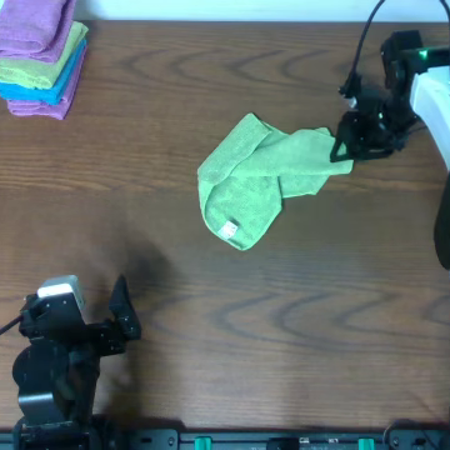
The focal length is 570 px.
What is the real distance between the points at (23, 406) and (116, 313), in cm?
17.3
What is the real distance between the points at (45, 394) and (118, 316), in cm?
16.9
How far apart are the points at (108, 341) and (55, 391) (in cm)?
14.2
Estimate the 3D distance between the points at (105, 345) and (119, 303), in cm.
6.0
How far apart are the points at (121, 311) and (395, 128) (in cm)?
46.6
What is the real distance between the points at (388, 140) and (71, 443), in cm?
59.4
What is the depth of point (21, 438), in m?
0.618
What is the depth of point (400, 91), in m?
0.765
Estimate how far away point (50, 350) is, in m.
0.600
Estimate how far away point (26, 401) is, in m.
0.565
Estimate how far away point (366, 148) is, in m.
0.869
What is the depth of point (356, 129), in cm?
86.9
